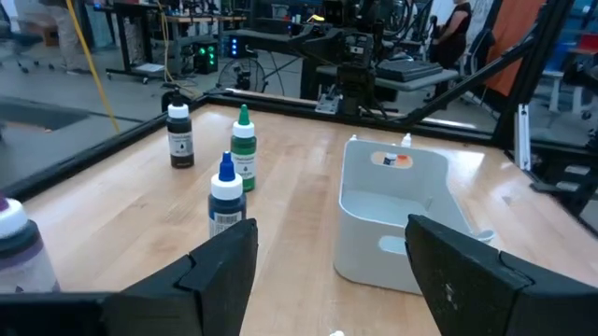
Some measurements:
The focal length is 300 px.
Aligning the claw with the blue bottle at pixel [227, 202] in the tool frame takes 0.08 m to the left and 0.06 m down.
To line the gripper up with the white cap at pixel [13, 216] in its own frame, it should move 0.21 m to the left and 0.04 m down.
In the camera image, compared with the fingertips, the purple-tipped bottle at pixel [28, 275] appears lower.
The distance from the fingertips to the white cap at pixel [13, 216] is 0.23 m.
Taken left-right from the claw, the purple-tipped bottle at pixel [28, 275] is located 0.21 m to the left.
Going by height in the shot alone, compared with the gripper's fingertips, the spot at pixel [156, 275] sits lower.
